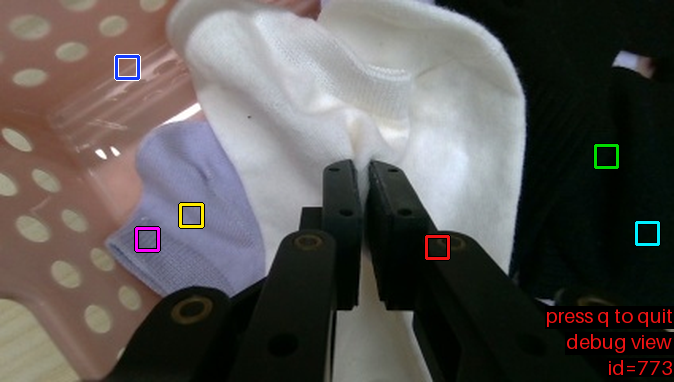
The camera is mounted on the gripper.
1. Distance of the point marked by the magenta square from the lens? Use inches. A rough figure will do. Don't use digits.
five inches
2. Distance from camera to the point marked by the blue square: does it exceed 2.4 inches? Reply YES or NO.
YES
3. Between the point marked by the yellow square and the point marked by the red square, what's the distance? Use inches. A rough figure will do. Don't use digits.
four inches
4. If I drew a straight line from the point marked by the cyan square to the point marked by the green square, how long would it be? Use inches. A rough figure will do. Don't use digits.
one inch
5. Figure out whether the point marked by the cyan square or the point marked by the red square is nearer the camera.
the point marked by the red square
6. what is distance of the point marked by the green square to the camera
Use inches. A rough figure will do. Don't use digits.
five inches
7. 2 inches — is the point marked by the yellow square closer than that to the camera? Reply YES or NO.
NO
